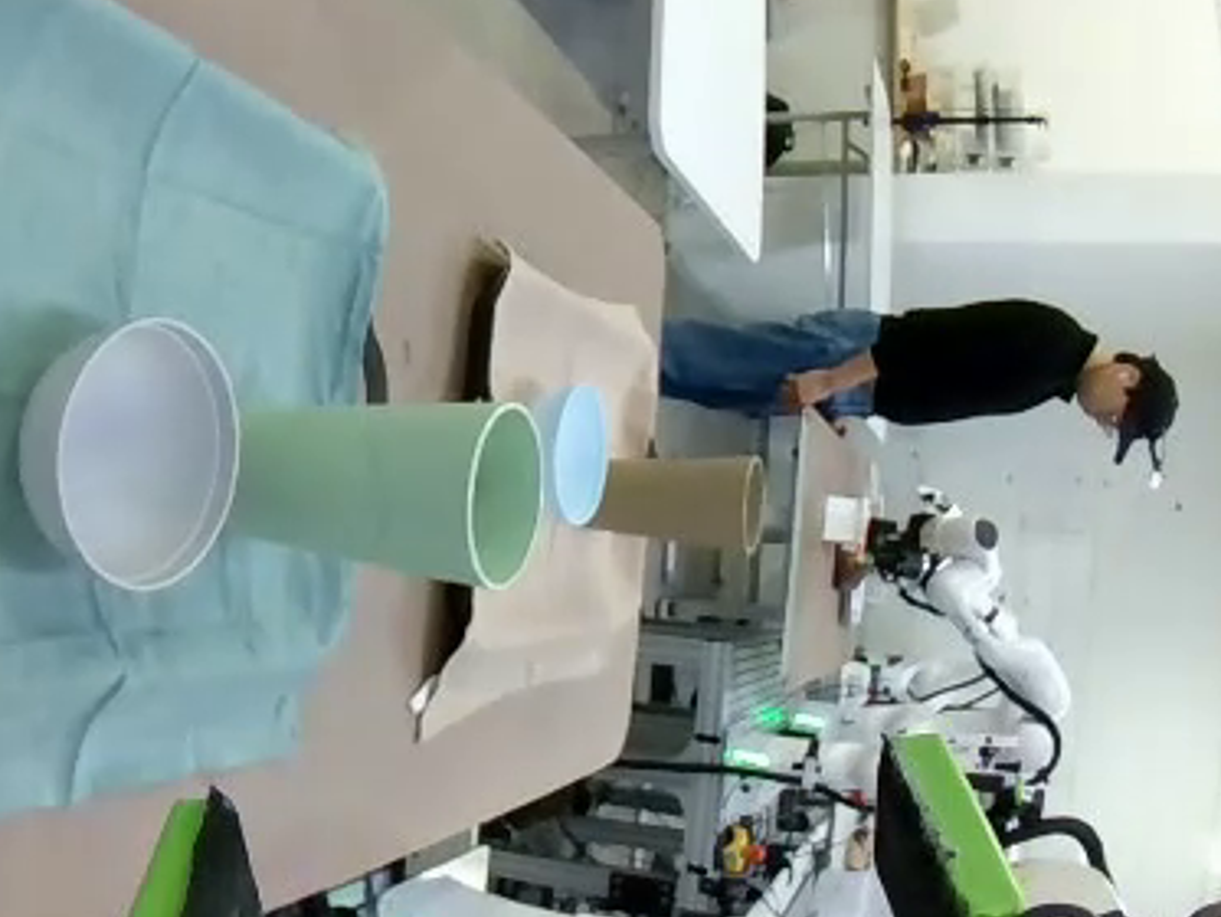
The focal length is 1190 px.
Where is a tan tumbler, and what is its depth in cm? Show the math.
Position in the image: (672, 499)
Edge pixels: (603, 504), (761, 504)
Span in pixels = 761 - 603 = 158 px
Real span ~ 14.5 cm
Distance = focal length * real span / span in pixels = 1190 * 14.5 / 158 = 109.2 cm
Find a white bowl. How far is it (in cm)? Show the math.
Position in the image: (132, 414)
Edge pixels: (129, 325), (129, 587)
Span in pixels = 587 - 325 = 262 px
Real span ~ 12.0 cm
Distance = focal length * real span / span in pixels = 1190 * 12.0 / 262 = 54.5 cm
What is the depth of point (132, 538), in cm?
54.5
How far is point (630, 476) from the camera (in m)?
1.08
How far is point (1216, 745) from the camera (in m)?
4.57
